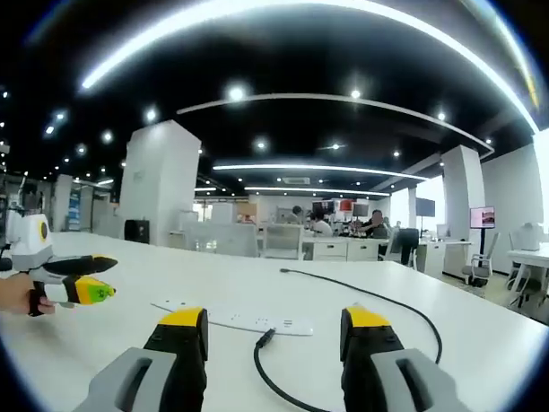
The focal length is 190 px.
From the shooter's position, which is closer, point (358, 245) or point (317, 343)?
point (317, 343)

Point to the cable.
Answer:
[280,392]

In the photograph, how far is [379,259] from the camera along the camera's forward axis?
2025 millimetres

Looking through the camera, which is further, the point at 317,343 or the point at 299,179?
the point at 299,179

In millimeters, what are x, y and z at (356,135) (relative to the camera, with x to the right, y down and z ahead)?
(1709, -1505, 3537)

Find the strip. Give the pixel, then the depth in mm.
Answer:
(225, 319), 275 mm

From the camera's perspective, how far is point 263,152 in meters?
4.877

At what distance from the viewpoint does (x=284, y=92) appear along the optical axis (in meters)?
2.549

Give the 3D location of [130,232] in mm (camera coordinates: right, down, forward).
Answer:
(-1966, 320, 2042)

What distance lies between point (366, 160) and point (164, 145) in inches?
185.49

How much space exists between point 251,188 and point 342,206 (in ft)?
9.069

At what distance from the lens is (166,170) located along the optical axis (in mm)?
2541

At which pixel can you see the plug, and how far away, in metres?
(265,337), 0.207 metres

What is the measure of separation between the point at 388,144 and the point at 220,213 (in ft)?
12.607

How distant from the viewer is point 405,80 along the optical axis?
1.709m

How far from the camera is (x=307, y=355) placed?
0.185 metres

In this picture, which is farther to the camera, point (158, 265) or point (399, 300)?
point (158, 265)

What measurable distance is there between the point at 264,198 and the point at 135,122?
13.215 ft

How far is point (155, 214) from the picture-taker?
2.375 metres

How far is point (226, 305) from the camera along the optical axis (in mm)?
330
